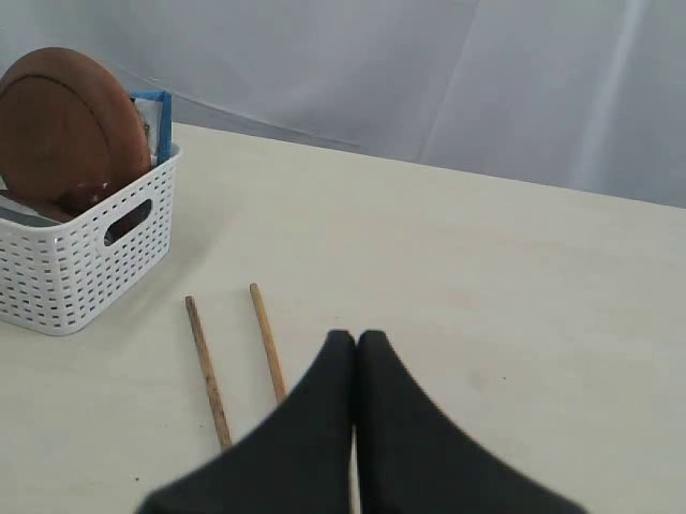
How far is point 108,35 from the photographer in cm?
100.4

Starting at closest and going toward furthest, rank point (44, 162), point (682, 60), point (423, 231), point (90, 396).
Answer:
1. point (90, 396)
2. point (44, 162)
3. point (423, 231)
4. point (682, 60)

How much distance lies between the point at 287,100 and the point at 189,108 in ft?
0.671

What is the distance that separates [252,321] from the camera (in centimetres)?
39.7

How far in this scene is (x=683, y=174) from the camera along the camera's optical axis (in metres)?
0.989

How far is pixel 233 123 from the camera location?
1079mm

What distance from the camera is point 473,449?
71 mm

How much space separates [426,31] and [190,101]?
1.567 feet

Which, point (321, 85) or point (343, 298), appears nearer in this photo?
point (343, 298)

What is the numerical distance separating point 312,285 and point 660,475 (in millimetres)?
275

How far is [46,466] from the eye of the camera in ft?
0.920

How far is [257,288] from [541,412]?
0.228 meters

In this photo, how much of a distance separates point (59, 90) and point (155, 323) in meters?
0.178

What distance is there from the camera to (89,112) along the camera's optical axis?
1.217ft

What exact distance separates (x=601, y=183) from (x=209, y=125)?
30.86 inches

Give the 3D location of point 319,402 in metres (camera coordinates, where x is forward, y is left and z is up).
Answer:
(0.084, 0.003, -0.026)

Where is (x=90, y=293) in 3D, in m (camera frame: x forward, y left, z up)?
(0.355, 0.168, -0.039)

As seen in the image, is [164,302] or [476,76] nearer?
[164,302]

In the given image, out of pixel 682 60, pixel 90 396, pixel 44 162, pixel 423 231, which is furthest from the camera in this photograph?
pixel 682 60

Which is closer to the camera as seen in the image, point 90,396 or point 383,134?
point 90,396

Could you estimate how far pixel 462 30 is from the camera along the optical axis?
921 mm

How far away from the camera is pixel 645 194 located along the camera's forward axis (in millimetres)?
1023

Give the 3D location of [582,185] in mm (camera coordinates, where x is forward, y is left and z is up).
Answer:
(1032, -466, 97)
